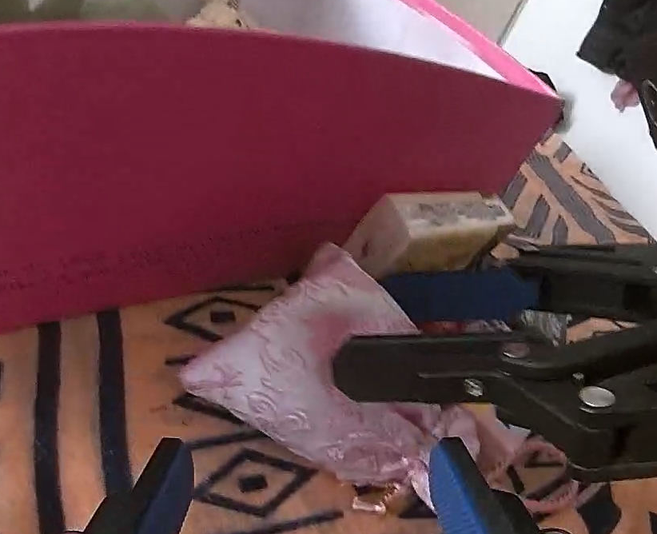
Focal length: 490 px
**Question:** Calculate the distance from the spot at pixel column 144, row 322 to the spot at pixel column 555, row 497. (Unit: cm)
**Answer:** around 18.3 cm

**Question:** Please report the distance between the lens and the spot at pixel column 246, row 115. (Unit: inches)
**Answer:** around 5.2 in

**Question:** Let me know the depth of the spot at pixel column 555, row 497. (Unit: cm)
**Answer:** around 17.9 cm

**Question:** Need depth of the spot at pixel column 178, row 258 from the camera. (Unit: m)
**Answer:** around 0.164 m

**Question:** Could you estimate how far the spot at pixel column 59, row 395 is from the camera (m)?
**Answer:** around 0.135 m

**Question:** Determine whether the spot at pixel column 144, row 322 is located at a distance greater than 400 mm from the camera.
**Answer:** no

